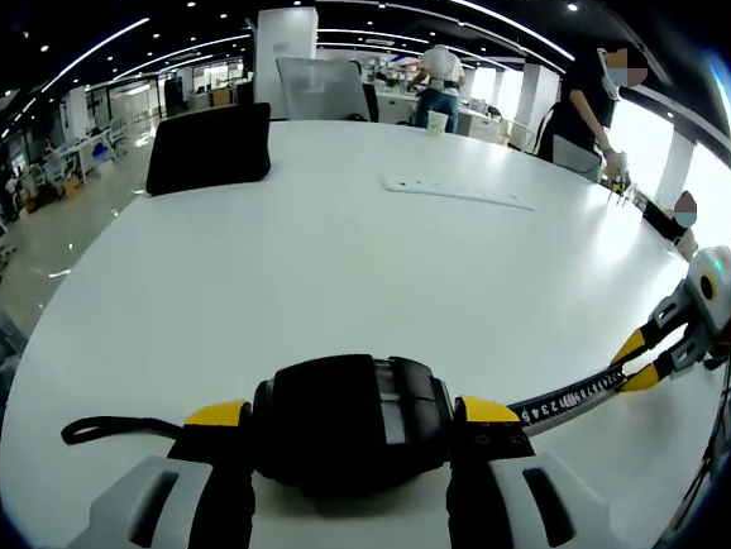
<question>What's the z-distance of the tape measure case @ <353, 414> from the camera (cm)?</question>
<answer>7 cm, roughly.</answer>
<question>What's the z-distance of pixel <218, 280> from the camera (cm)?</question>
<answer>22 cm, roughly.</answer>
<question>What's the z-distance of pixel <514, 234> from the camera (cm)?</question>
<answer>34 cm, roughly.</answer>
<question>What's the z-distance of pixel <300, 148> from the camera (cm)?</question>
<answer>54 cm, roughly.</answer>
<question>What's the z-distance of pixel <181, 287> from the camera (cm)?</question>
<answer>21 cm, roughly.</answer>
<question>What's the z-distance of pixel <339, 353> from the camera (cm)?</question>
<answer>18 cm, roughly.</answer>
